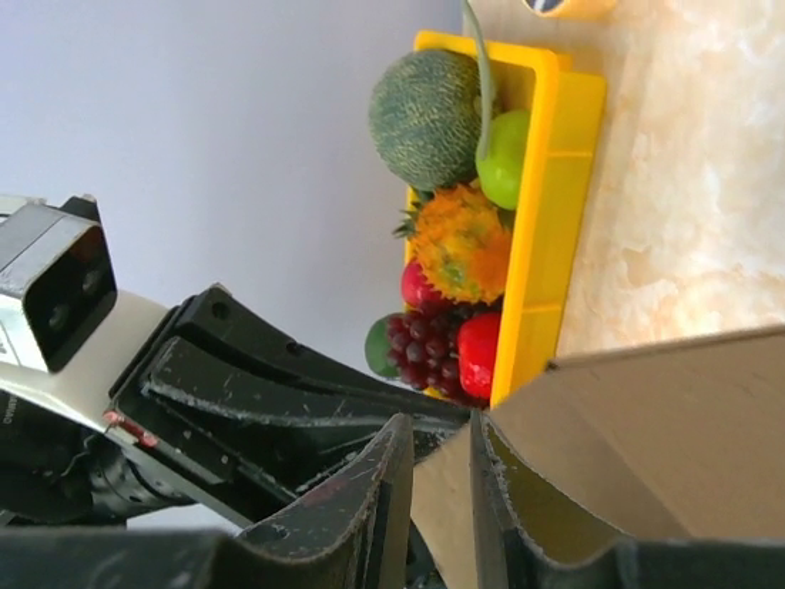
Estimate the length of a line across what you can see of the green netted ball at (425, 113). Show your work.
Actual span: about 11.3 cm
Opposite edges: (425, 50), (425, 190)
Span in pixels = 190 - 50 = 140 px
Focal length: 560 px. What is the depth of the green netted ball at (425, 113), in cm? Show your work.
Distance from the camera = focal length * actual span / span in pixels = 560 * 11.3 / 140 = 45.2 cm
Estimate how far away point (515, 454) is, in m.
0.111
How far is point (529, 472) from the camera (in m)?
0.101
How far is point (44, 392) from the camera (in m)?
0.184
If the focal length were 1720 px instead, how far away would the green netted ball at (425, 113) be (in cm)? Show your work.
Distance from the camera = focal length * actual span / span in pixels = 1720 * 11.3 / 140 = 138.8 cm
